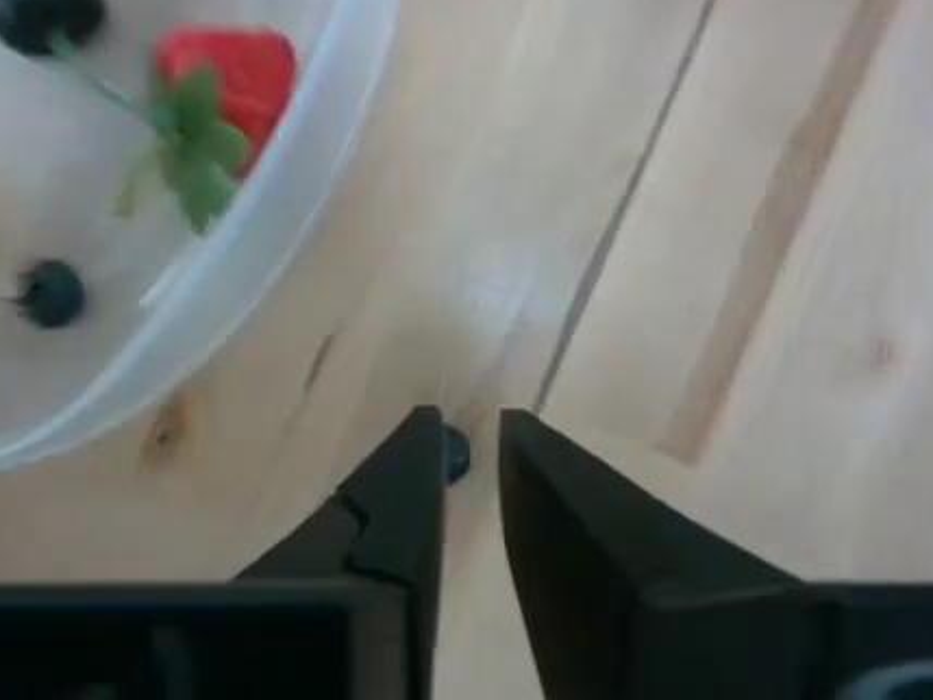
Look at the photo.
Q1. To switch this shot from landscape to portrait, suppose you rotate it a quarter turn to the left, counterclockwise. Would the small dark berry at (48, 298) then sit above or below the red strawberry at (253, 57)?
A1. below

Q2. Would taping a card over the right half of the image leave the small dark berry at (48, 298) mostly uncovered?
A2. yes

